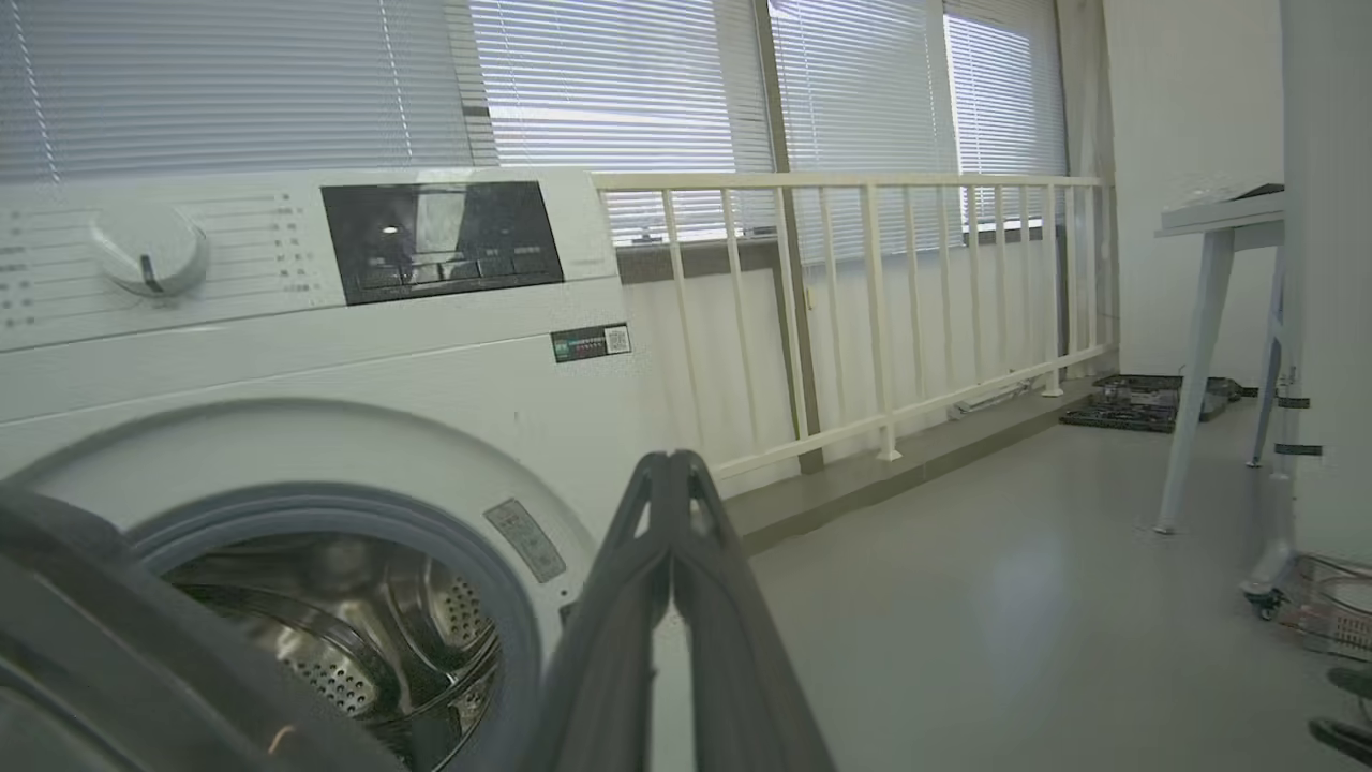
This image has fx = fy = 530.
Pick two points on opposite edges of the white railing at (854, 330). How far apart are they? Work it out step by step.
Real span ≈ 83.4 cm
Opposite edges: (854, 173), (855, 436)
Span in the image = √((855 - 854)² + (436 - 173)²) = 263 px
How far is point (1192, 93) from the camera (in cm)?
222.8
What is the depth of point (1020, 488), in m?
1.57
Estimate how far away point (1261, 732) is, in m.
0.69
